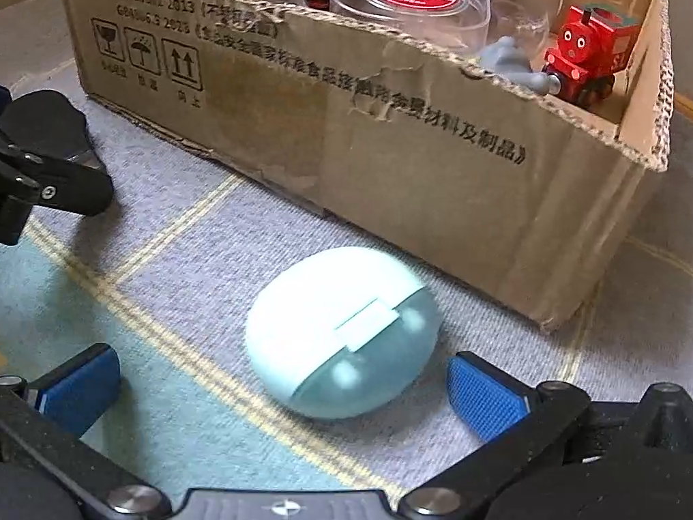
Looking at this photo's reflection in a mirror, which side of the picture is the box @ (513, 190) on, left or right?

left

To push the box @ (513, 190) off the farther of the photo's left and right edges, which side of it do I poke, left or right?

right

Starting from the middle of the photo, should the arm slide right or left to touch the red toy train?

right

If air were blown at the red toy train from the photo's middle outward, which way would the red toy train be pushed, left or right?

right

